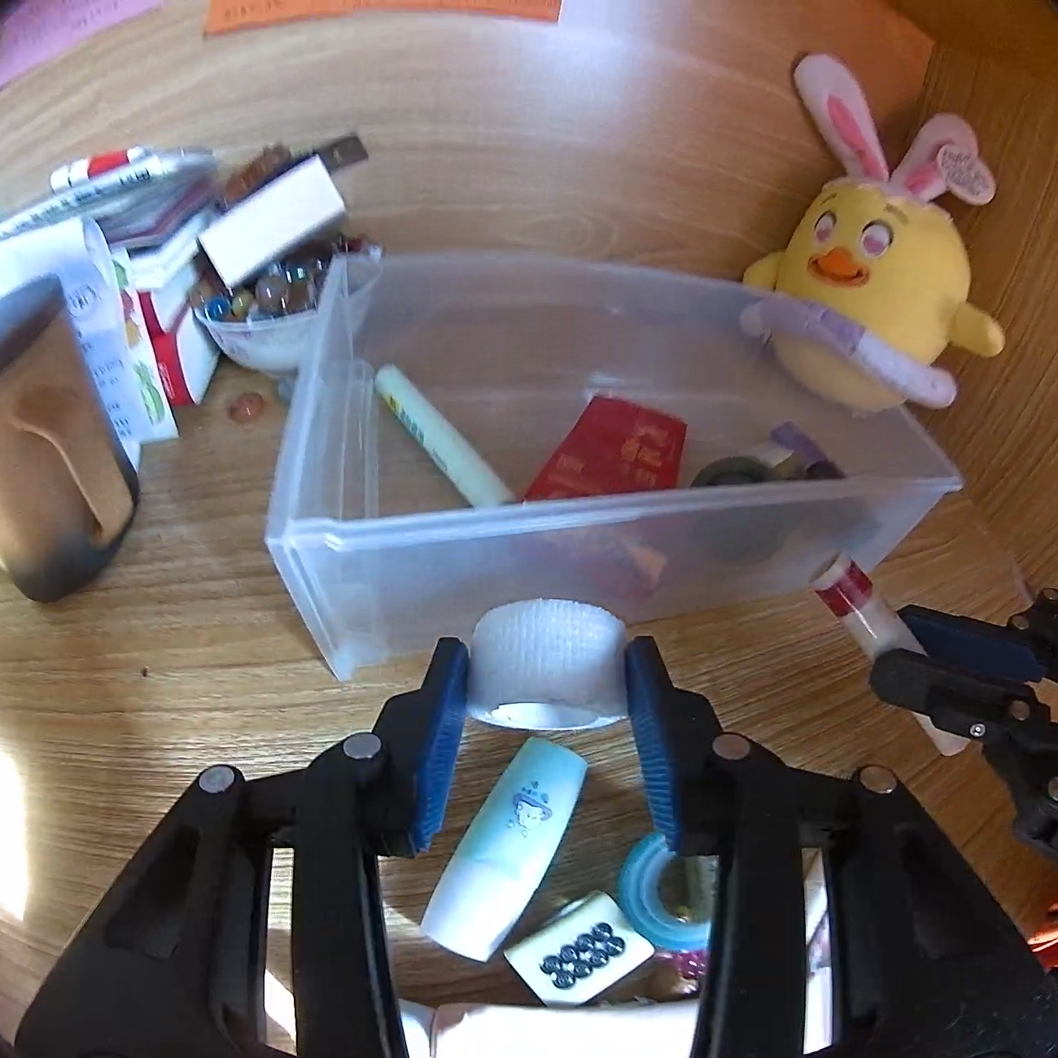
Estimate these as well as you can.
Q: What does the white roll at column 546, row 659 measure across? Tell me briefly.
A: Around 0.036 meters, I'd say.
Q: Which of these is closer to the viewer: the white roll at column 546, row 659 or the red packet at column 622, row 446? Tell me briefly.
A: the white roll
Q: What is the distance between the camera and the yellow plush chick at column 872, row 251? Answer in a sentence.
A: I'd estimate 0.237 meters.
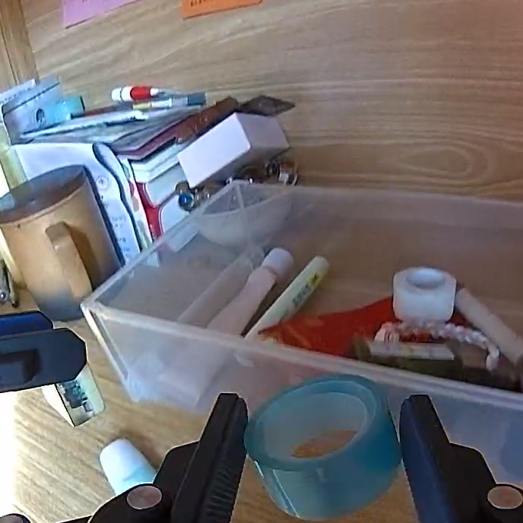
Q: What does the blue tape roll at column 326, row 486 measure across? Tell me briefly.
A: Around 0.035 meters, I'd say.
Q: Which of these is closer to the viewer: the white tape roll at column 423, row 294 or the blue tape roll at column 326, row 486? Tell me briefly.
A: the blue tape roll
